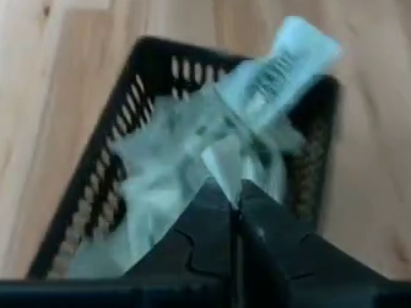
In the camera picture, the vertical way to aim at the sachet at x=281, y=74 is up.
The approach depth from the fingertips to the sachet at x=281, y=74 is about 0.10 m.
